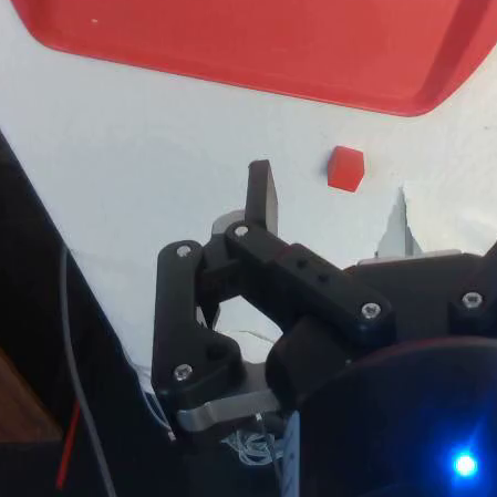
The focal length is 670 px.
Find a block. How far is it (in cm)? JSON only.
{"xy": [344, 167], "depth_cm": 64.2}
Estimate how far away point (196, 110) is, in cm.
62.2
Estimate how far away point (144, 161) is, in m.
0.667
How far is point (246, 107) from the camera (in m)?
0.620
